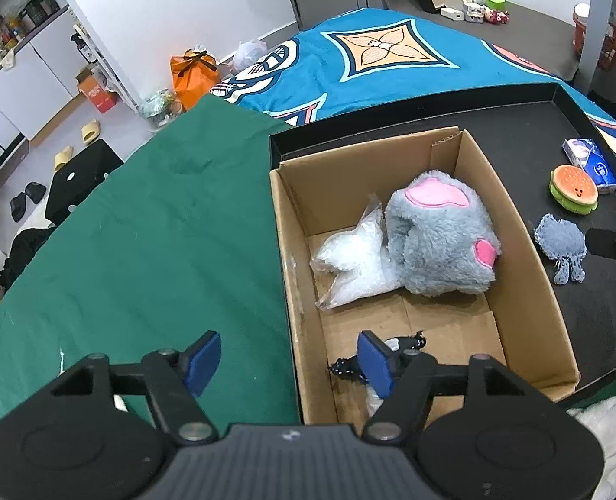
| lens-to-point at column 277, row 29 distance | 55.1 inches. |
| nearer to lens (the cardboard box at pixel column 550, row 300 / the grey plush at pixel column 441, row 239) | The cardboard box. |
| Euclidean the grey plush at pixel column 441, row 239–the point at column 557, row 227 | 6.5 inches. |
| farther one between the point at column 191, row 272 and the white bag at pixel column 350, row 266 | The point at column 191, row 272. |
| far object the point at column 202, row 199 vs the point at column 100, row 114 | The point at column 100, row 114. |
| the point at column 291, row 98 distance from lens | 17.4 inches. |
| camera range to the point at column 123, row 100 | 56.6 inches. |
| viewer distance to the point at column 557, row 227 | 9.6 inches. |
